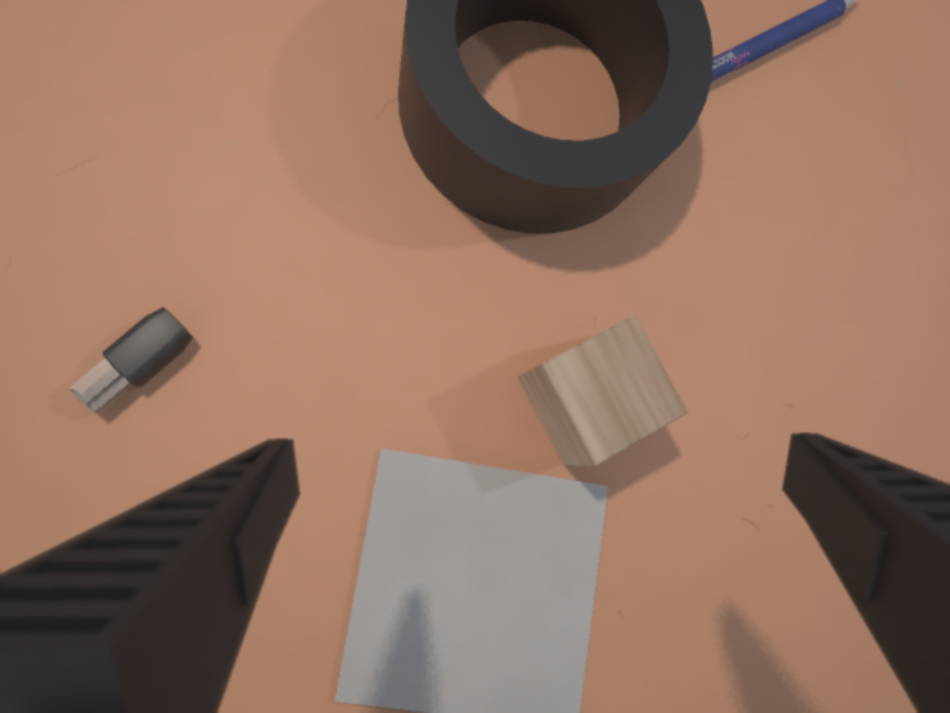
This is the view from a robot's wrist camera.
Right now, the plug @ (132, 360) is 6.4 in from the gripper tips.
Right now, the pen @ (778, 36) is 10.1 in from the gripper tips.
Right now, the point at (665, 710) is 6.9 in from the gripper tips.
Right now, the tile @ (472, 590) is 5.2 in from the gripper tips.
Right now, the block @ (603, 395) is 4.0 in from the gripper tips.
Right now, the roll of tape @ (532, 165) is 4.9 in from the gripper tips.
